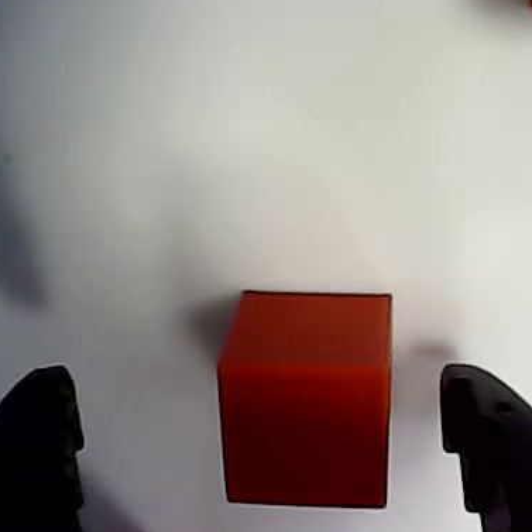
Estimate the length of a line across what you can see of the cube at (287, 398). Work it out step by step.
Actual size ≈ 1.9 cm
Edge pixels: (219, 397), (389, 401)
Size in the image = √((389 - 219)² + (401 - 397)²) = 170 px
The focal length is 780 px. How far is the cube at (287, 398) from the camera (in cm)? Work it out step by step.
Distance = focal length × actual size / size in the image = 780 × 1.9 / 170 = 8.7 cm
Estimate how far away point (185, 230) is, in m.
0.10
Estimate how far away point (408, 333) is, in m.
0.10
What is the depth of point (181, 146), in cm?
9.6
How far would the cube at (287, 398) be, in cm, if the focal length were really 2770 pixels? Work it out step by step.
Distance = focal length × actual size / size in the image = 2770 × 1.9 / 170 = 31.0 cm
